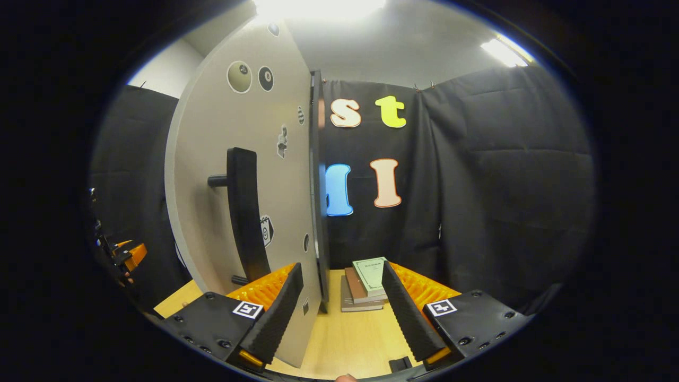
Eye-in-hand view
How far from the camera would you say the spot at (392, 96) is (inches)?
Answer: 34.0 in.
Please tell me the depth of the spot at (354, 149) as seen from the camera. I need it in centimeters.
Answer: 85.3 cm.
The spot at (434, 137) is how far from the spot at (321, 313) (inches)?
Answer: 43.3 in.
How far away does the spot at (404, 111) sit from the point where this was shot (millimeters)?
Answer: 865 mm.
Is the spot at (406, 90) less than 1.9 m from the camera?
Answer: Yes.
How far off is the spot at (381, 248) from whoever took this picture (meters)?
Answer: 0.882 m.
